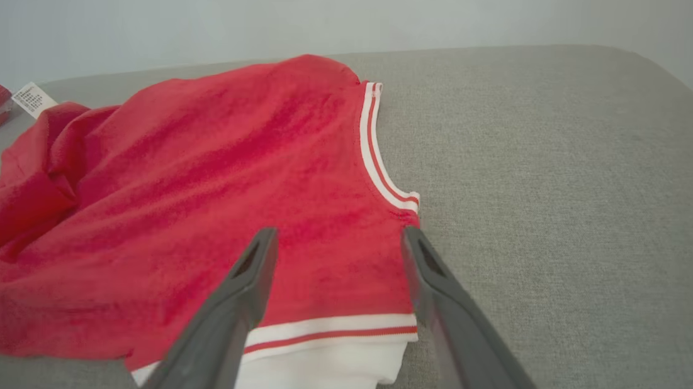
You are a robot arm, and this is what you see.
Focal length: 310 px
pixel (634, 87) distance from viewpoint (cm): 29.2
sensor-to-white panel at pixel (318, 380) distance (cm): 14.2
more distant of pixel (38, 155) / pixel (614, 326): pixel (38, 155)
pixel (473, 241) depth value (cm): 18.6
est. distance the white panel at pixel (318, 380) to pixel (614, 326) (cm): 14.9
